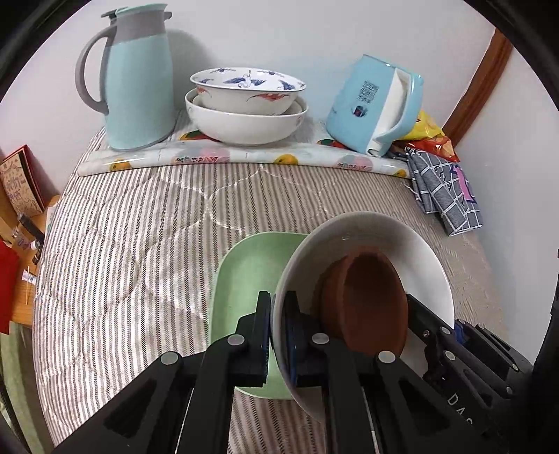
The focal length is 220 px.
<question>With the surface at [393, 273] as zero, what's the depth of the green plate at pixel [245, 272] in metres?</question>
<answer>0.072</answer>
<question>With the brown bowl at pixel [367, 297] as zero, what's the depth of the plain white bowl at pixel [245, 126] in metres?</question>
<answer>0.122</answer>
<question>With the surface at [321, 415] as zero, what's the depth of the striped tabletop at pixel [140, 244] in metres?</question>
<answer>0.131</answer>
<question>With the surface at [103, 296] as zero, what's the depth of the patterned bowl at pixel [248, 89] in metres?</question>
<answer>0.044</answer>
<question>With the surface at [158, 278] as zero, what's the depth of the surface at [119, 171] in metres?</question>
<answer>0.051</answer>
<question>The surface at [137, 296] and the surface at [212, 216]: which is further from the camera?</question>
<answer>surface at [212, 216]</answer>
<question>Could you tell me how far apart the plain white bowl at pixel [245, 126] and the patterned bowl at pixel [248, 89] really are in metres?</question>
<answer>0.050</answer>
